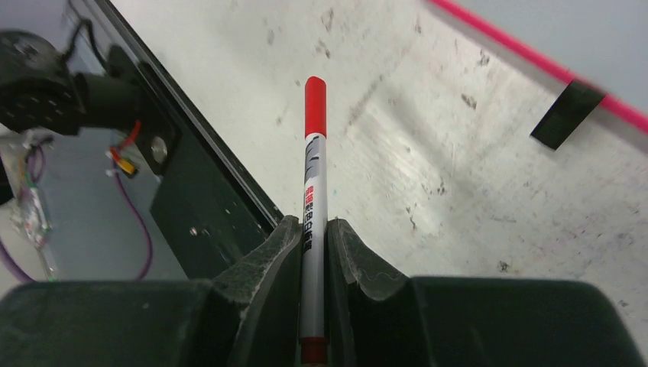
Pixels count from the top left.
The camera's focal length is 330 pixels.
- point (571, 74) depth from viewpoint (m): 0.160
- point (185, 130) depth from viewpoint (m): 0.362
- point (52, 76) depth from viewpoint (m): 0.311
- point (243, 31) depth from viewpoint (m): 0.299
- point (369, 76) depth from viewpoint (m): 0.227
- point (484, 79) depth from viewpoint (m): 0.185
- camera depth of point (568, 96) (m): 0.132
